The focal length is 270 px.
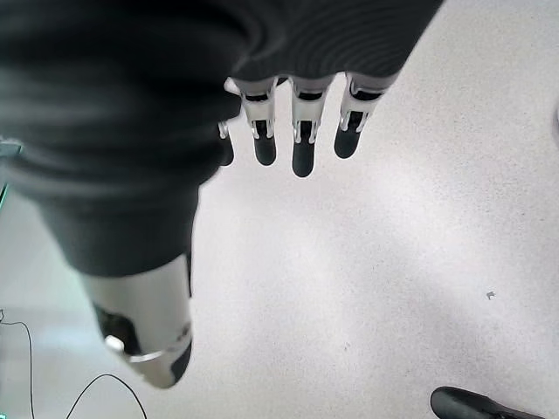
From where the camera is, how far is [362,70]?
0.084 metres

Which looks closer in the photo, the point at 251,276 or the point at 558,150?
the point at 558,150

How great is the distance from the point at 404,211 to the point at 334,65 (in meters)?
0.555

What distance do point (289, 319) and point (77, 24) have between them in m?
0.661

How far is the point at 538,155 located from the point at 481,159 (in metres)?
0.080

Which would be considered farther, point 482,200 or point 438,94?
point 438,94

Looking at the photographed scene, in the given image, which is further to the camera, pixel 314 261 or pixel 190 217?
pixel 314 261

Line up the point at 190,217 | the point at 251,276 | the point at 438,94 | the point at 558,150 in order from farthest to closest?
the point at 251,276 > the point at 438,94 > the point at 558,150 > the point at 190,217

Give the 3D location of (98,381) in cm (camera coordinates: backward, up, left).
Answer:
(-104.3, -59.8, 63.8)

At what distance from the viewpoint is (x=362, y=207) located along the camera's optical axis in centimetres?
62.2

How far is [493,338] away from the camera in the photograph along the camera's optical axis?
1.441ft

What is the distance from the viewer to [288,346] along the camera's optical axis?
2.064ft

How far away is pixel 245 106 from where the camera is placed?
13.8 cm

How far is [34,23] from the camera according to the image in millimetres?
46

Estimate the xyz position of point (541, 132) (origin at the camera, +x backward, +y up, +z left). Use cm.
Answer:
(-47.6, 15.9, -47.8)

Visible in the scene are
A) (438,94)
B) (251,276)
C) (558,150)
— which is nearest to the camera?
(558,150)

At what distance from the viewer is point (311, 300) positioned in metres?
0.629

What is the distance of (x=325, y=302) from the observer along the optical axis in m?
0.609

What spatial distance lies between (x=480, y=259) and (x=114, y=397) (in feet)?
3.757

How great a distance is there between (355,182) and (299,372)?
446 mm

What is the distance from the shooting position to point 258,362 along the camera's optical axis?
661 mm

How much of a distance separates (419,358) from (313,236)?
1.040 feet

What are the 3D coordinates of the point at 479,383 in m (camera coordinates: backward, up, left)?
(-0.434, -0.254, -0.335)
